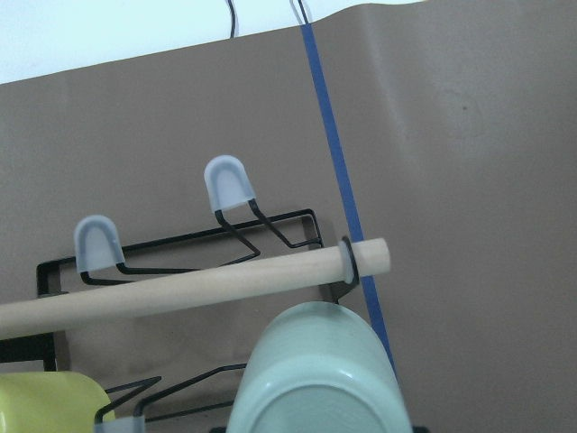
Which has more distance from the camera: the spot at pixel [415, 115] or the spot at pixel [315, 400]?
spot at pixel [415, 115]
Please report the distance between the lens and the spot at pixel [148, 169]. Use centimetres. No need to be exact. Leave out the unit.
37
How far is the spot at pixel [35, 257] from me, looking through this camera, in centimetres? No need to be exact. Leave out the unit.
35
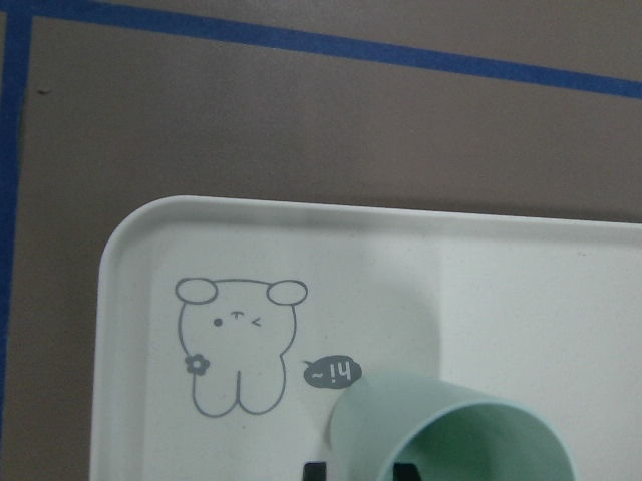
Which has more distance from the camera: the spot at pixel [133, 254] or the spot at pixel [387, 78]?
spot at pixel [387, 78]
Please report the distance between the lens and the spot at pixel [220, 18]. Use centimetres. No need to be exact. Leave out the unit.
22
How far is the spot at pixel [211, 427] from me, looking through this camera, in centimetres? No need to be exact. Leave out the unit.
21
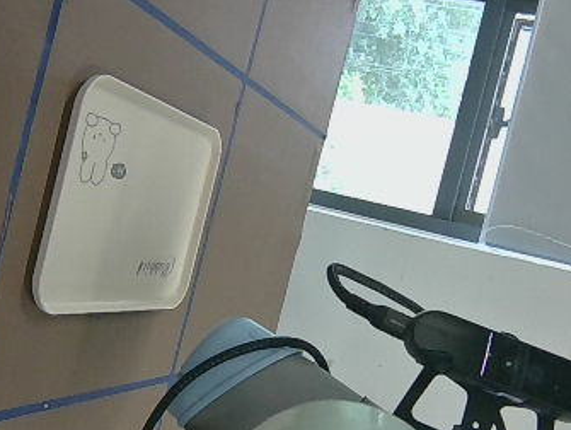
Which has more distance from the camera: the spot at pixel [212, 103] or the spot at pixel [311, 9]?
spot at pixel [311, 9]
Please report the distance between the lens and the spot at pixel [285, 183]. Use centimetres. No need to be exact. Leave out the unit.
125
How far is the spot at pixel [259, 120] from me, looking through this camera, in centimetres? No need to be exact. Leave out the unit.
109
